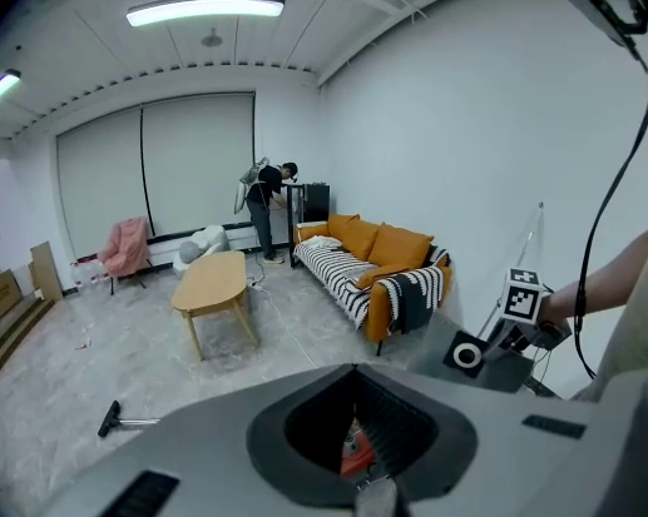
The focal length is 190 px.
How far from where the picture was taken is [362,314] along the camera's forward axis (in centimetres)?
108.7

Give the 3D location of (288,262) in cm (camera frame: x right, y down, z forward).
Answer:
(-50.5, 5.1, 274.8)

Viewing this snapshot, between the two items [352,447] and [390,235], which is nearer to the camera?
[352,447]

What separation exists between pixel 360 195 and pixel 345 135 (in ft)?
2.957

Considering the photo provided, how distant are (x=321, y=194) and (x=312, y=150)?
0.919 meters

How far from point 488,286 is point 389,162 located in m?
1.399

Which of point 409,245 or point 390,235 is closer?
point 409,245

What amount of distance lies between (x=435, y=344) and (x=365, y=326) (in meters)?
0.762

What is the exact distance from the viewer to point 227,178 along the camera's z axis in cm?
288.5

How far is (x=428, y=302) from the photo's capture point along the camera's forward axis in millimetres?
1066

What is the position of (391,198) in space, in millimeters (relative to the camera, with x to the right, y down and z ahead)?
(637, -590, 1725)

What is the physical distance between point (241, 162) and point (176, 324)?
254.5 cm

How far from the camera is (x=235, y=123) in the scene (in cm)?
262.9

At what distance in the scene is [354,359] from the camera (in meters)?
1.137

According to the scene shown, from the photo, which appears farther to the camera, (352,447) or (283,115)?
(283,115)

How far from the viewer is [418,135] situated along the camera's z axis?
1.316 m

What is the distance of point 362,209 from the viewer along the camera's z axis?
2199 mm

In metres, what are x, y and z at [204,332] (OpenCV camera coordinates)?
(-1.004, 0.589, 1.412)

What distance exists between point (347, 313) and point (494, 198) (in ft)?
4.011

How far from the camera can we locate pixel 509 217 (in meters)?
0.803

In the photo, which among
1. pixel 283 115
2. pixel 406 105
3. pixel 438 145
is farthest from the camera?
pixel 283 115

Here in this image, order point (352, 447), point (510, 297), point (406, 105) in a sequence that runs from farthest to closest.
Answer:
1. point (406, 105)
2. point (352, 447)
3. point (510, 297)

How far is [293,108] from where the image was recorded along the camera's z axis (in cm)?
263.2
